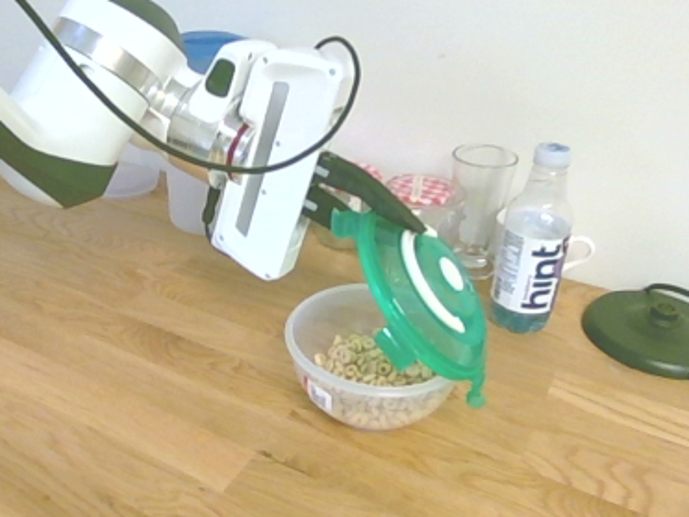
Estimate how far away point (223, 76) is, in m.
0.579
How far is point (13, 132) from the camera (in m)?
0.493
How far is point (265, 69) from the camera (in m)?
0.569
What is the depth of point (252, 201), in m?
0.624
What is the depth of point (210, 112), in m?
0.590
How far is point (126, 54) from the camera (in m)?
0.541
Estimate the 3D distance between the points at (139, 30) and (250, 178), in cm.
15.2
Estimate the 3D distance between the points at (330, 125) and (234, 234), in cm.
13.0
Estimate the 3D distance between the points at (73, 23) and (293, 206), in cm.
22.2
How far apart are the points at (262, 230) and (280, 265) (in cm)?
3.6
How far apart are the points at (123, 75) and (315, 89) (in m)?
0.147
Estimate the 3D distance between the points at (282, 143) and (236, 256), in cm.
11.8
